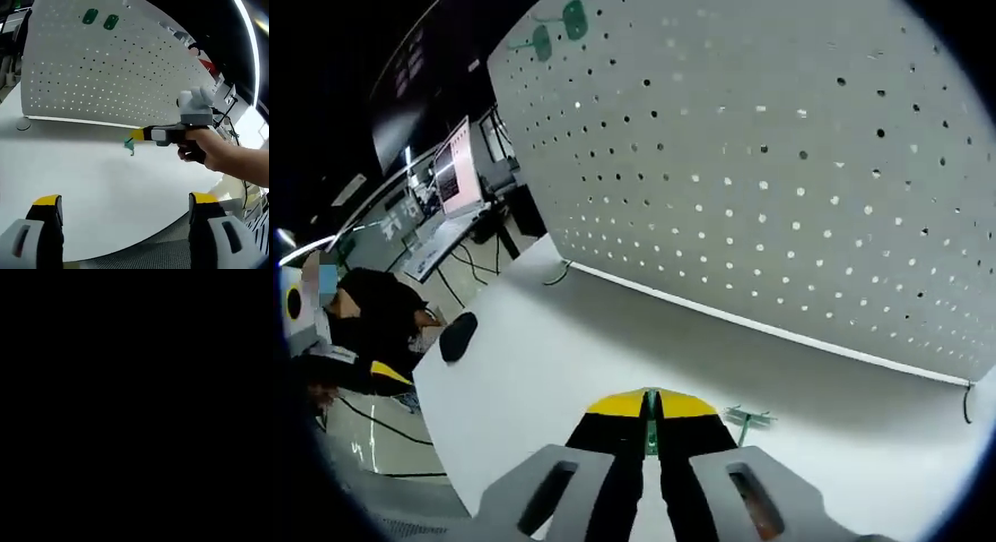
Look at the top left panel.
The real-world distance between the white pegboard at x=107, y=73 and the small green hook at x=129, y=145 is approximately 0.24m.
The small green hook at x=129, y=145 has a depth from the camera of 0.39m.
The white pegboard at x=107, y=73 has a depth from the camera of 0.28m.
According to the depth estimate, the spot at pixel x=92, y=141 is 0.33m from the camera.
